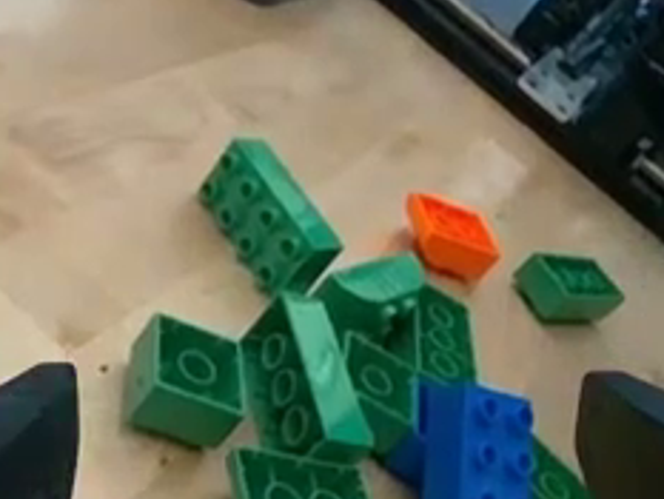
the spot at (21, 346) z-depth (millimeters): 283
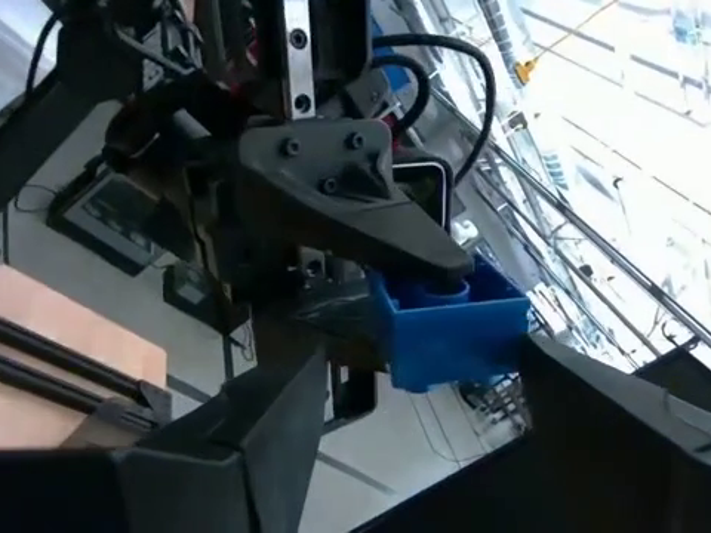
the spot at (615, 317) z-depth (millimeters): 4017
